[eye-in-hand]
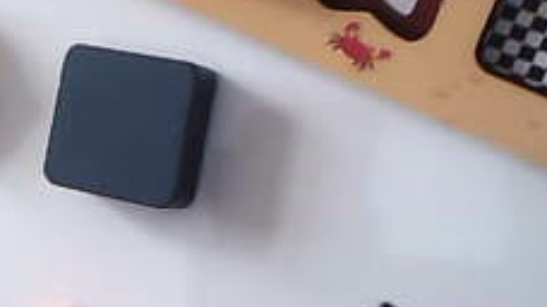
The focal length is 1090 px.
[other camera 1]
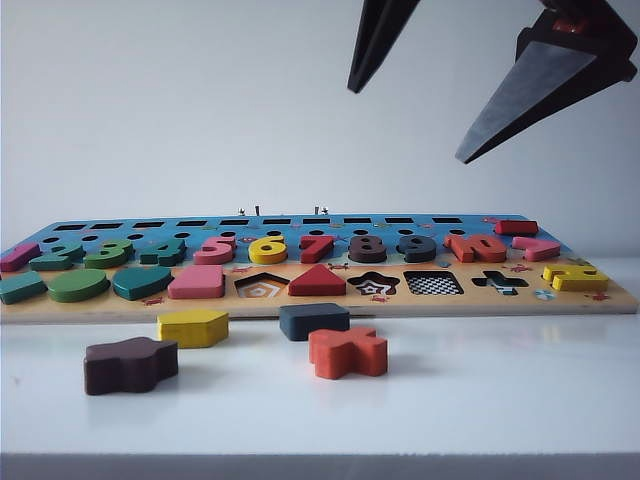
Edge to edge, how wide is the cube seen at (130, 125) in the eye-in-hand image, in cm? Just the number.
3.5

